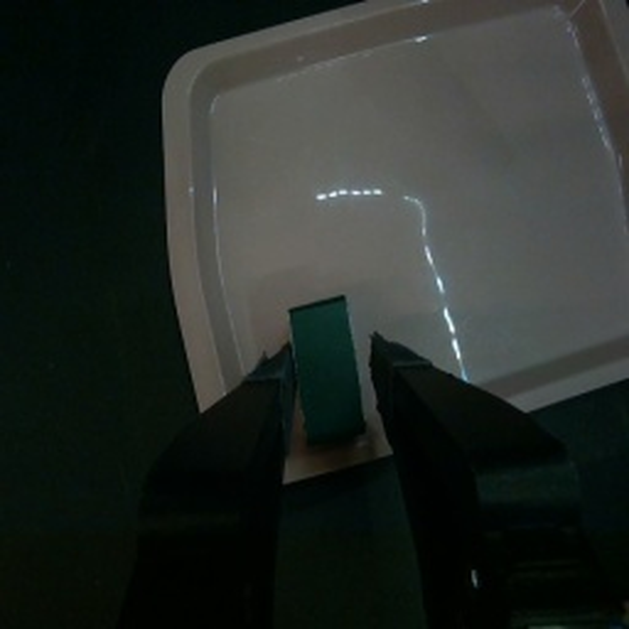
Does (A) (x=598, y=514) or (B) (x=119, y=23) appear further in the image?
(B) (x=119, y=23)

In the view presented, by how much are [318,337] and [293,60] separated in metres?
0.109

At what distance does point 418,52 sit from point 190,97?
0.364ft

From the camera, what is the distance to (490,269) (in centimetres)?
17.4

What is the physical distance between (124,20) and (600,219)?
24.1 cm

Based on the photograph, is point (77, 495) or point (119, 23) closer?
point (77, 495)

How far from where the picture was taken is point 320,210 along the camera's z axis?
0.578 feet

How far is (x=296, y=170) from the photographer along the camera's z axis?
178 millimetres

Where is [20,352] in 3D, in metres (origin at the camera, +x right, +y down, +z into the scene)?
(-0.128, 0.013, 0.165)

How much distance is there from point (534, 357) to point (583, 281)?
3.7 centimetres

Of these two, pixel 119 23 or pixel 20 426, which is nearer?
pixel 20 426

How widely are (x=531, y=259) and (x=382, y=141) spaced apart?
80 millimetres

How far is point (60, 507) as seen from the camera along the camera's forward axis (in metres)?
0.156

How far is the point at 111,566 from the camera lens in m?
0.154

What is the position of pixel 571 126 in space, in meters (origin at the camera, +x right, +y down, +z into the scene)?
(0.123, -0.067, 0.184)

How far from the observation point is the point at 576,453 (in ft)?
0.542

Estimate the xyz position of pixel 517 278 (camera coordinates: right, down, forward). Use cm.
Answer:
(9.1, -1.1, 17.4)

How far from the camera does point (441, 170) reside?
18.0cm

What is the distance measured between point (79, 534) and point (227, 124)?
5.78 inches

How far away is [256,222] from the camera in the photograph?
0.573 feet

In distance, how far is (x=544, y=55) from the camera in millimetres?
188
